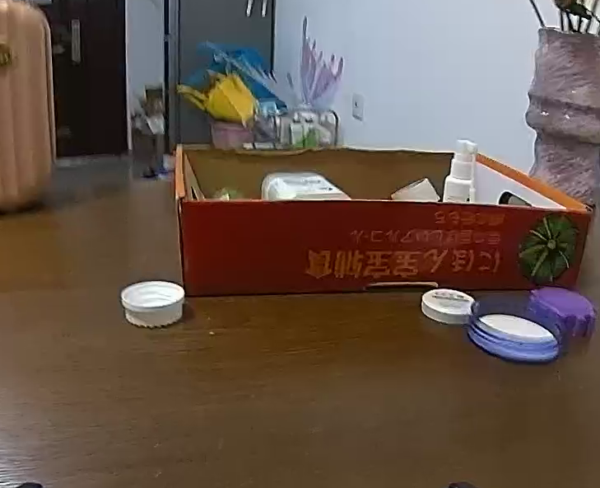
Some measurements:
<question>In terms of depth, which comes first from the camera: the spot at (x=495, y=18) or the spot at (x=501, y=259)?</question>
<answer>the spot at (x=501, y=259)</answer>
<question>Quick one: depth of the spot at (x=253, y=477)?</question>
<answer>242 mm</answer>
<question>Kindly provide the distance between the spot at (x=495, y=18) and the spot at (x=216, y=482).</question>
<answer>1318 mm</answer>
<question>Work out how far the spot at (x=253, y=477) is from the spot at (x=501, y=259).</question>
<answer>282 mm</answer>
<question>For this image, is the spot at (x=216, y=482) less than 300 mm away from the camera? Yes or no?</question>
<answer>yes</answer>
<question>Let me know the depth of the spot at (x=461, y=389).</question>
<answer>320 mm</answer>
